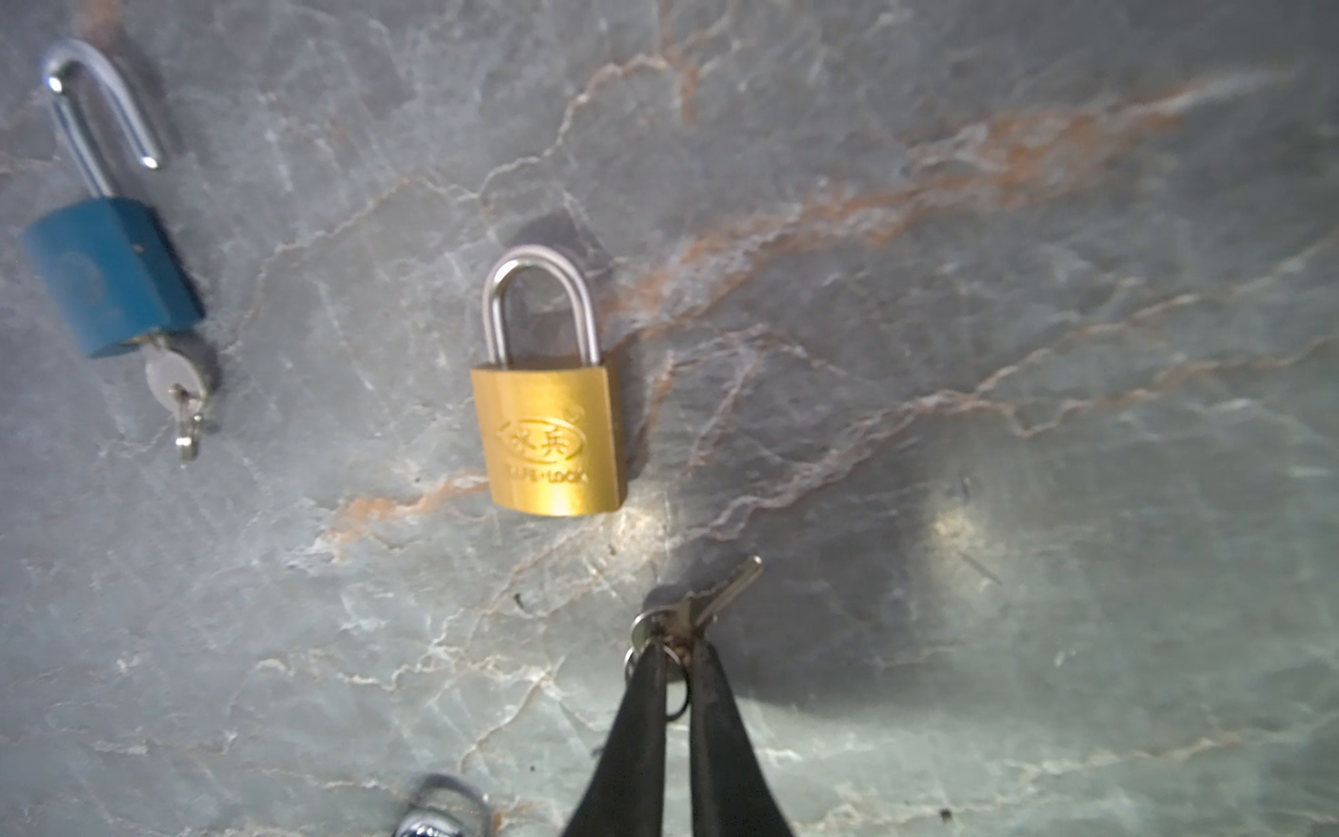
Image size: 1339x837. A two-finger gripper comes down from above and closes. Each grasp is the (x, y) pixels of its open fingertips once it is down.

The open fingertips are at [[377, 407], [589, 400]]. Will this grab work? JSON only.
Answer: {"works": false, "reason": "finger_hits_object"}

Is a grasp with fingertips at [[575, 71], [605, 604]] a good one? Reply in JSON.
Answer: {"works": true}

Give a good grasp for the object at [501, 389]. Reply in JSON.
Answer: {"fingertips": [[444, 385], [682, 374]]}

